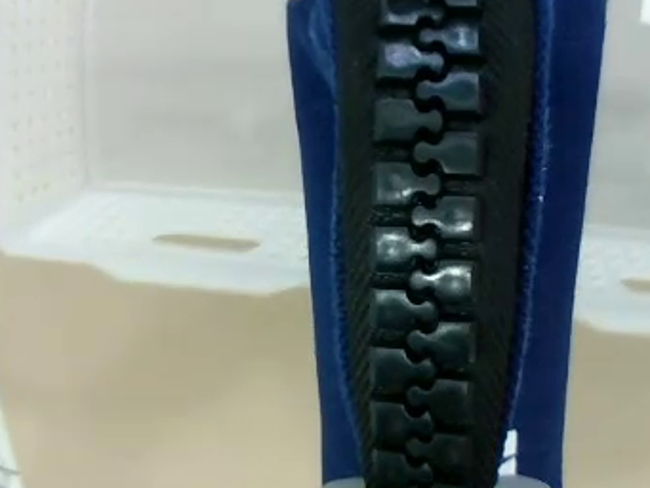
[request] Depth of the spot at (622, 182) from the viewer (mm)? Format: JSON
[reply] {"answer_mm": 316}
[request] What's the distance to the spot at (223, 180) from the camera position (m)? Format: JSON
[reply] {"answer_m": 0.362}
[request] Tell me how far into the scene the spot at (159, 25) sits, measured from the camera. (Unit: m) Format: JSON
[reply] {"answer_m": 0.344}
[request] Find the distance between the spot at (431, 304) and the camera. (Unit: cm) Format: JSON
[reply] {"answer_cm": 7.8}
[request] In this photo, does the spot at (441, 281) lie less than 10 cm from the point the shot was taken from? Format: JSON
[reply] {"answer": true}
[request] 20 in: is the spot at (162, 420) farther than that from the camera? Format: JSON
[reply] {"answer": false}
